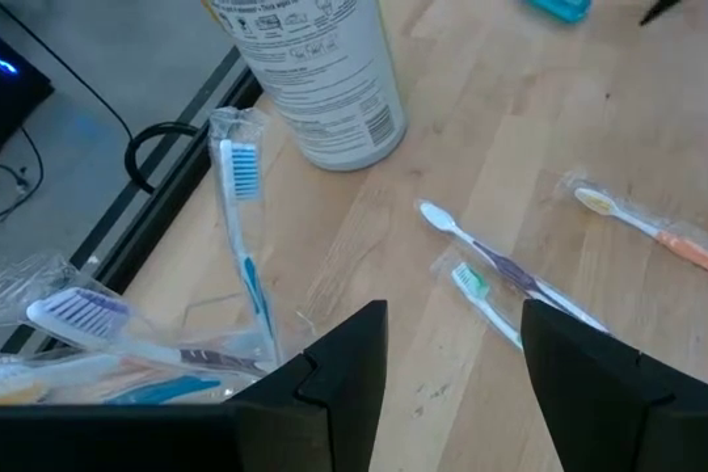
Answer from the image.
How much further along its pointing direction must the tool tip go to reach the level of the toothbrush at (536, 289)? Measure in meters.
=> approx. 0.173 meters
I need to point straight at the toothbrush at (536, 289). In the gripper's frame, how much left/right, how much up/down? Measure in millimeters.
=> right: 76 millimeters and down: 79 millimeters
